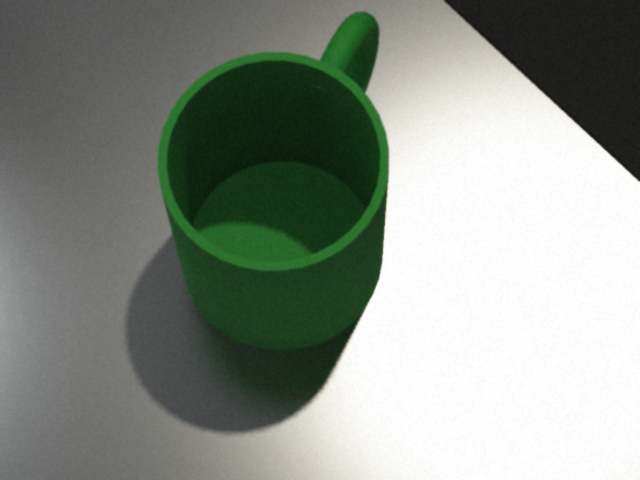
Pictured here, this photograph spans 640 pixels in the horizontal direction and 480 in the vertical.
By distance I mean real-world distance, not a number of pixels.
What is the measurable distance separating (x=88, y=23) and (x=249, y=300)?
0.510 feet

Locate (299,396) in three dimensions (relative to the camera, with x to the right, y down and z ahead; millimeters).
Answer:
(-7, 56, 718)

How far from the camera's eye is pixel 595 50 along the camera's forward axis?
142.9cm

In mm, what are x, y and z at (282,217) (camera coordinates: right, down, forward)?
(-14, -8, 734)

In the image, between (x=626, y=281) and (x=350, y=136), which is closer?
(x=350, y=136)

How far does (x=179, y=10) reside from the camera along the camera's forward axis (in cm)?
76.3

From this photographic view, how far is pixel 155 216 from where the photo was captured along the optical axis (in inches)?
29.08

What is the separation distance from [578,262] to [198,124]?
0.155 metres

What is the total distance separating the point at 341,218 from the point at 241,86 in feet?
0.288

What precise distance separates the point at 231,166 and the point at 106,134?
5.2 cm

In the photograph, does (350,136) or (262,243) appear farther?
(262,243)

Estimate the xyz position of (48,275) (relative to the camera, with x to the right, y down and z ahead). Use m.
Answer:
(-0.099, 0.013, 0.732)

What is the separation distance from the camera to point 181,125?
652 millimetres

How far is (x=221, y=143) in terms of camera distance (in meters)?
0.703

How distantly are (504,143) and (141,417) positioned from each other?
167 mm

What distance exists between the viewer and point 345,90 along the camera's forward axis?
2.130 feet

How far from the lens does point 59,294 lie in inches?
28.74

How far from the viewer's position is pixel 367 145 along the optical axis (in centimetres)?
67.0

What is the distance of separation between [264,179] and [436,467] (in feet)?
0.403

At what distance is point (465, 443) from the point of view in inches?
28.03
